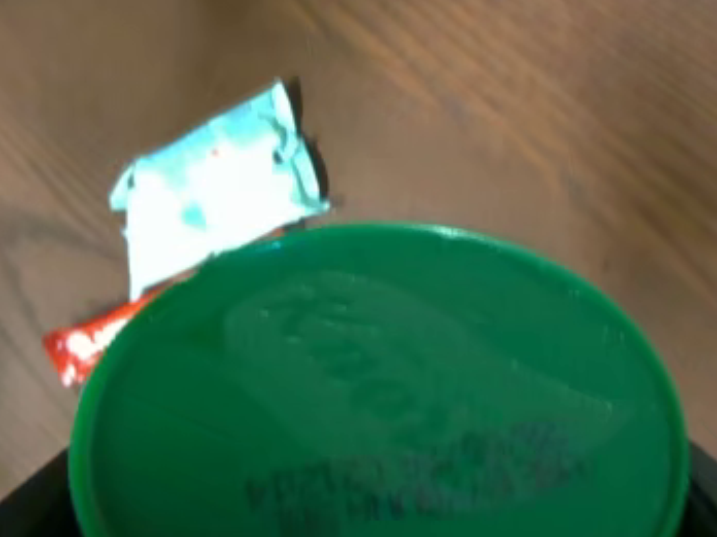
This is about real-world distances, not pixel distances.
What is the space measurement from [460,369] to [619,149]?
1.107 feet

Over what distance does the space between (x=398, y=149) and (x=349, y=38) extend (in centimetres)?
7.7

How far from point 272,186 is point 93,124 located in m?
0.134

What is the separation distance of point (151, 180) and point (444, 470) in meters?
0.331

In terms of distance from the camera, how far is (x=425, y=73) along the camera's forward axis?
1.283 feet

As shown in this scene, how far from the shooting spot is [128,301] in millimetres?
400

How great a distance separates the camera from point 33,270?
0.412 m

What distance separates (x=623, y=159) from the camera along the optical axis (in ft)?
1.219

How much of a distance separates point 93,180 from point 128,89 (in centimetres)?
6.1

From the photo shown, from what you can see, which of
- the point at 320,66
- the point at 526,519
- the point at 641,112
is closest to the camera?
the point at 526,519

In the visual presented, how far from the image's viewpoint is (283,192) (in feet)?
1.221

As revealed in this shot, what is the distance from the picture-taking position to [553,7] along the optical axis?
38.5 cm

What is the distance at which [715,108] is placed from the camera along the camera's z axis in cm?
36.7

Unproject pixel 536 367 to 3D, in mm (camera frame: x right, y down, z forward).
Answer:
(20, 11, 74)

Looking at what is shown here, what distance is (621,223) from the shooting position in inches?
14.50

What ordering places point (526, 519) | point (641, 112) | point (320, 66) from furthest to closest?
point (320, 66) → point (641, 112) → point (526, 519)

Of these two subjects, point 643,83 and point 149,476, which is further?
point 643,83

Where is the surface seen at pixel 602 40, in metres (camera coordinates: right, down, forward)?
(0.142, -0.133, 0.379)

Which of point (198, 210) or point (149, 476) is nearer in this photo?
point (149, 476)

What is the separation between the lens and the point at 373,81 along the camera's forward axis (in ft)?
1.295

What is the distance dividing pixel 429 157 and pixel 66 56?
0.243m

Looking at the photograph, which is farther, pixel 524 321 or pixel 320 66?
pixel 320 66

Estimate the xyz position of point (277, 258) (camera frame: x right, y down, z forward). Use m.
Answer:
(-0.010, -0.001, 0.086)
